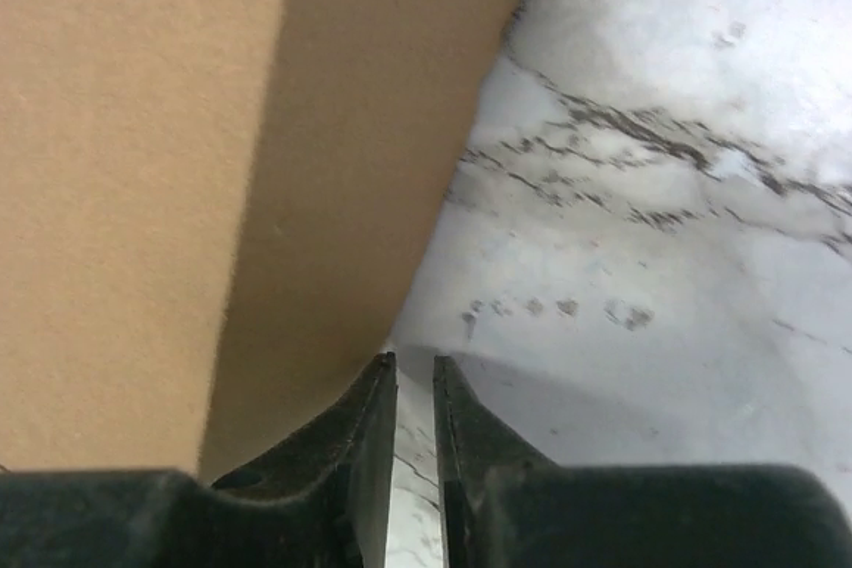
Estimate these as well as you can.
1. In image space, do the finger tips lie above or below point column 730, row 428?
Above
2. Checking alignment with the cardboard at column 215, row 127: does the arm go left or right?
Left
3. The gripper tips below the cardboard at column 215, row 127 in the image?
Yes
